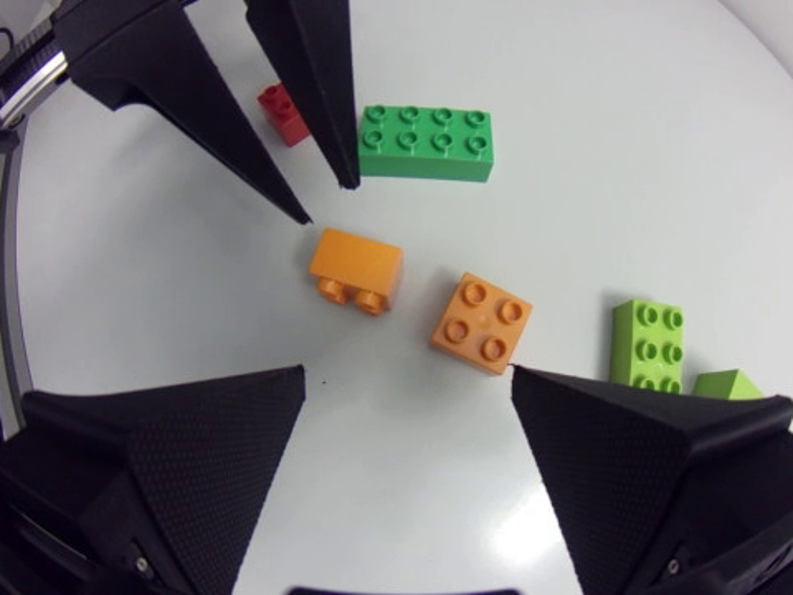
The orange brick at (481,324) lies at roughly 14 cm from the camera.
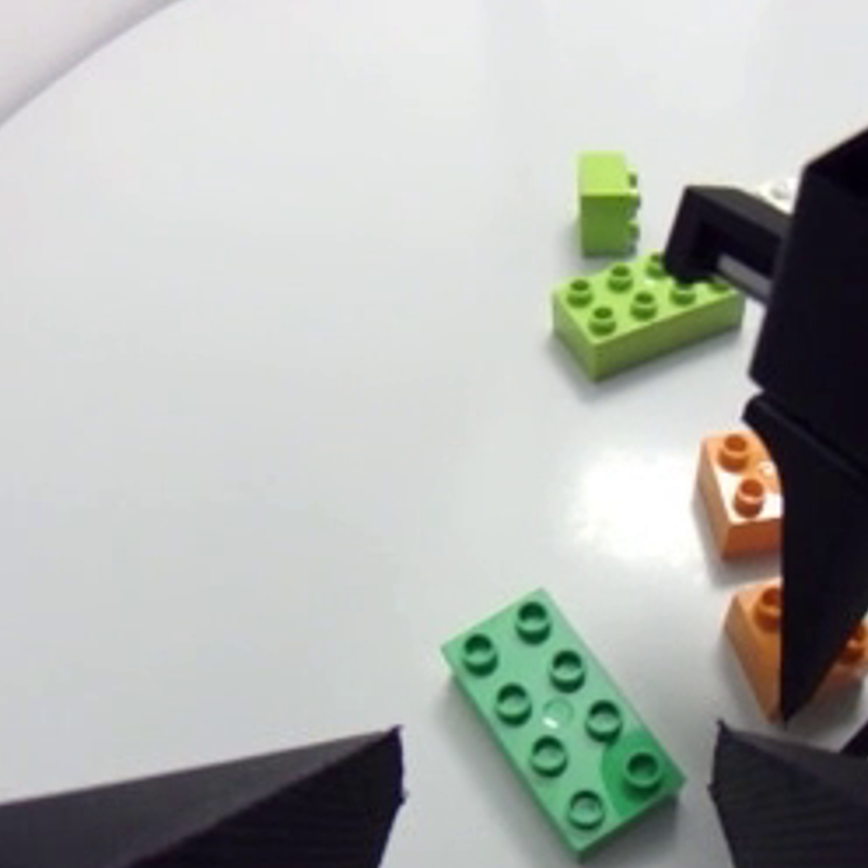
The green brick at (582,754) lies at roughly 18 cm from the camera.
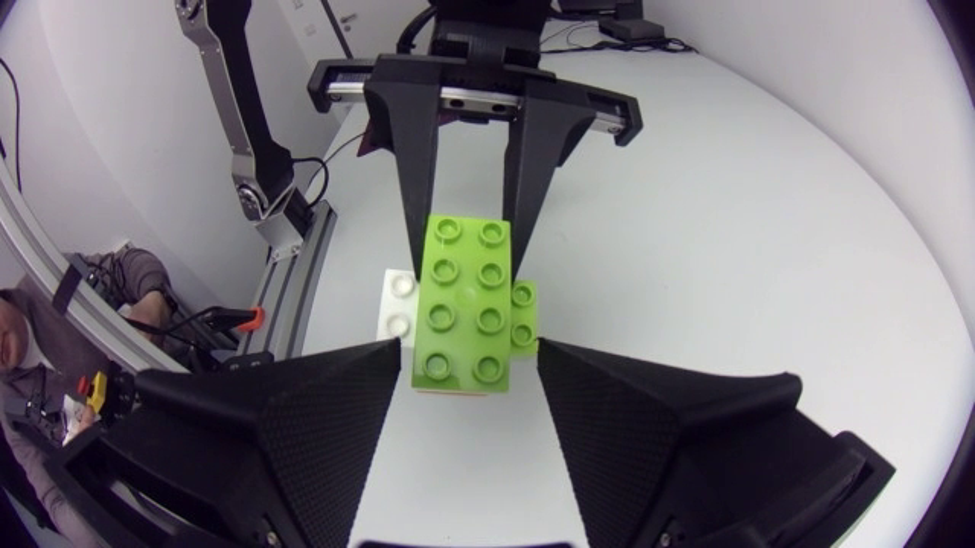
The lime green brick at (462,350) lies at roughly 11 cm from the camera.
